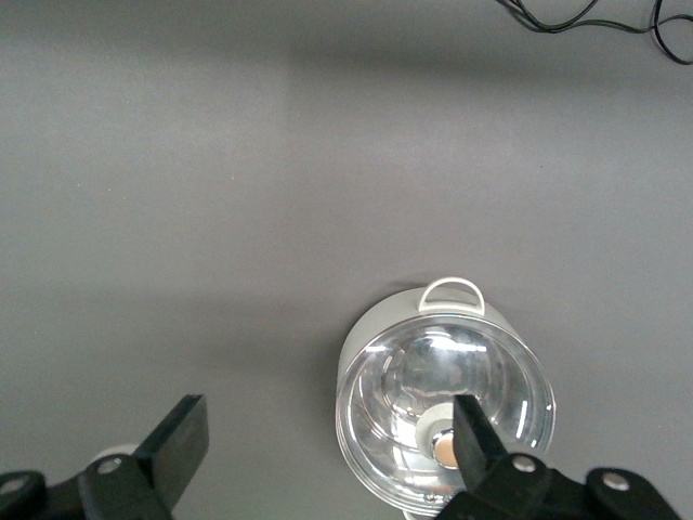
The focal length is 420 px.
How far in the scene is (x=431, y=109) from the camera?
1.760 feet

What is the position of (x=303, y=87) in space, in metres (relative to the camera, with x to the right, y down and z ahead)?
(-0.059, -0.224, 0.537)

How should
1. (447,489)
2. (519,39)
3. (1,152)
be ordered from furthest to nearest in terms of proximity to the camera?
(1,152) > (519,39) > (447,489)

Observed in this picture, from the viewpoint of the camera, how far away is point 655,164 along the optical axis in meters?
0.54

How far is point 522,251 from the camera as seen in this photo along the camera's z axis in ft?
1.84

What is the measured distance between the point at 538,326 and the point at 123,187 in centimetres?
59.9

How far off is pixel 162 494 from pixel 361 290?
46.5cm

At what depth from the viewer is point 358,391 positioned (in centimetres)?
51.3

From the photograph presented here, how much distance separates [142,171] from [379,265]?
0.34 m

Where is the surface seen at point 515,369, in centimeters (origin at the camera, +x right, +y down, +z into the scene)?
(19.7, 12.9, 49.5)

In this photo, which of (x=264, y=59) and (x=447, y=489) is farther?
(x=264, y=59)

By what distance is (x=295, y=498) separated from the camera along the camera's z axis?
24.96 inches

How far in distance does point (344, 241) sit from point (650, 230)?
406mm

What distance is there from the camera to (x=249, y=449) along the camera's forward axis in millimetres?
623

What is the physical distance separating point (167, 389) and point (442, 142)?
0.52m

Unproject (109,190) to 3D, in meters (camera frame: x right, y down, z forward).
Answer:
(-0.326, -0.097, 0.566)

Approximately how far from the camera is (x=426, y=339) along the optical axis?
55.6cm

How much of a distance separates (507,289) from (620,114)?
265 millimetres

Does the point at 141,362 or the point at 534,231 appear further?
the point at 141,362

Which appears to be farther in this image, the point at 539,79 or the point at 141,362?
the point at 141,362

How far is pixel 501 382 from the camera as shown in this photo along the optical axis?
0.54 meters

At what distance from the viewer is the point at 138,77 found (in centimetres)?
54.2

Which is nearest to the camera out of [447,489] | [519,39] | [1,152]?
[447,489]
